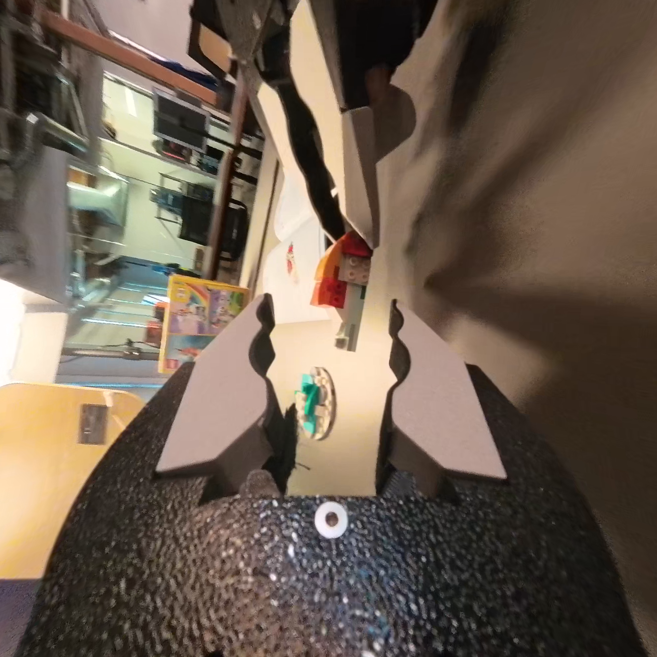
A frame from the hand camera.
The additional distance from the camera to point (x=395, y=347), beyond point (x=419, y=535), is 5.5 centimeters.
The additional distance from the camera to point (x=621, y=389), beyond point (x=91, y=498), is 2.7 centimeters.
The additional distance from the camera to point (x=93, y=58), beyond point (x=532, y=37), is 401.9 centimeters.
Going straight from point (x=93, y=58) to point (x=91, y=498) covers 674.6 centimeters.
